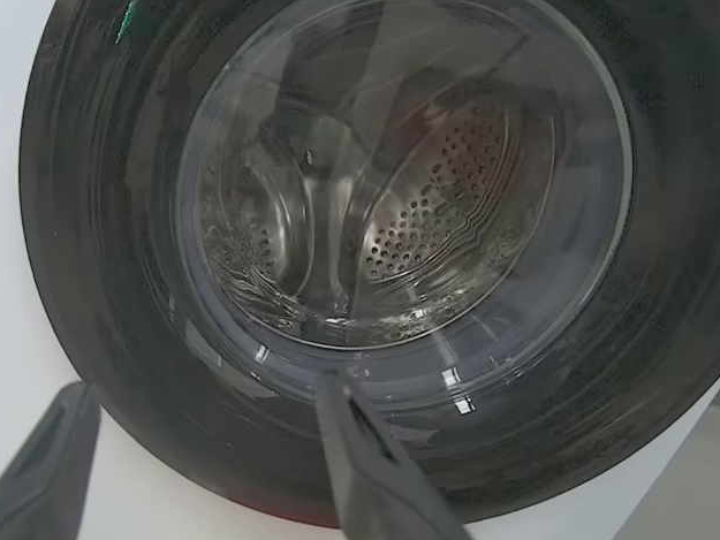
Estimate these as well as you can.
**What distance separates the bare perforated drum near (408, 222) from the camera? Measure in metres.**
About 0.413 metres

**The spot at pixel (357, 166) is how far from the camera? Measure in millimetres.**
About 390 millimetres

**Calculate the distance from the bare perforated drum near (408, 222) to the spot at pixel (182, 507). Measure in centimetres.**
About 29.5 centimetres

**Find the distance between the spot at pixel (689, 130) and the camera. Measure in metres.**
About 0.354 metres

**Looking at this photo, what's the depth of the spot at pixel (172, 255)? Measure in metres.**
About 0.364 metres

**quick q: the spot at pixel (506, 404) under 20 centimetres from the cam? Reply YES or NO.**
NO

